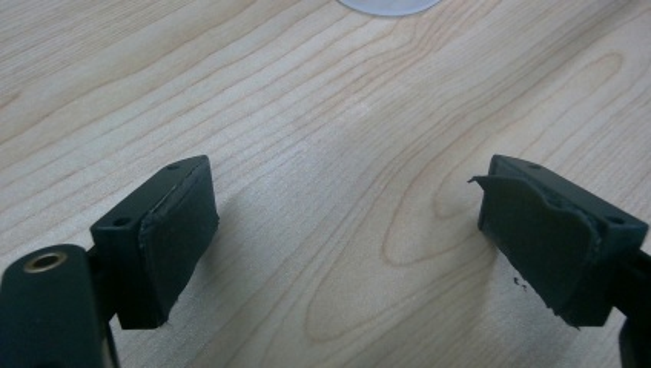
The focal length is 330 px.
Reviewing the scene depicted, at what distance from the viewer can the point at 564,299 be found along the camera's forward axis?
0.230 ft

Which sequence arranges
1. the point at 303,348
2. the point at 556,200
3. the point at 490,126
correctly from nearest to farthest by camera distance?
the point at 556,200 → the point at 303,348 → the point at 490,126

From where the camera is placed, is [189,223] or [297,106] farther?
[297,106]

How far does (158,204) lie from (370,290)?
64mm

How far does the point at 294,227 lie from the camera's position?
108 mm

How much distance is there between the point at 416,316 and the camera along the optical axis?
3.90 inches

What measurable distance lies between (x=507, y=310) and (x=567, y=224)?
1.74 inches

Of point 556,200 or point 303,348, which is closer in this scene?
point 556,200

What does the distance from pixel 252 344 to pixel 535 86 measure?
0.137 metres

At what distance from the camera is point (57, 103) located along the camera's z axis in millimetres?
125

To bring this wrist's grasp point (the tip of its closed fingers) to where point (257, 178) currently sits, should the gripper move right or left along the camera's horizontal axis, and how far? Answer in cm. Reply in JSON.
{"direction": "left", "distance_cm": 3.3}

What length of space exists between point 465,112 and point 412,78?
0.024m

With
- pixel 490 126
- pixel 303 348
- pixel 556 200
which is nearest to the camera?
pixel 556 200

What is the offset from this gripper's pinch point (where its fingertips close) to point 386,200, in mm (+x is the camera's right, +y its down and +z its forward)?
(10, 3, 0)

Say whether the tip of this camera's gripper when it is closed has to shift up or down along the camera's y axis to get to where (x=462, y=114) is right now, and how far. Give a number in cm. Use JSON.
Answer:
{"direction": "up", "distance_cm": 2.8}

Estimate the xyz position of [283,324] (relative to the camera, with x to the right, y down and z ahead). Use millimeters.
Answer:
(-12, 41, 98)

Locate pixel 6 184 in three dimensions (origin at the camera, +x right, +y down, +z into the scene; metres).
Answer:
(-0.109, 0.000, 0.113)

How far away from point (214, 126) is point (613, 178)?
0.469 feet

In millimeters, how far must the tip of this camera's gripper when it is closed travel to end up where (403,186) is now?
17

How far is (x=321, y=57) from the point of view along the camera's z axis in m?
0.133

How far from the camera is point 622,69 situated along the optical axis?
0.434 feet

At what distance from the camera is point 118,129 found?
0.397 ft

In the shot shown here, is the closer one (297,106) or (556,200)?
(556,200)

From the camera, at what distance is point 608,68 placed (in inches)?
5.22

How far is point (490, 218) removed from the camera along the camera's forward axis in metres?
0.098

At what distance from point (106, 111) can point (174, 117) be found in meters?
0.026

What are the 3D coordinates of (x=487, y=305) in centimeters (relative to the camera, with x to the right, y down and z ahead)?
(4.9, 3.7, 10.0)
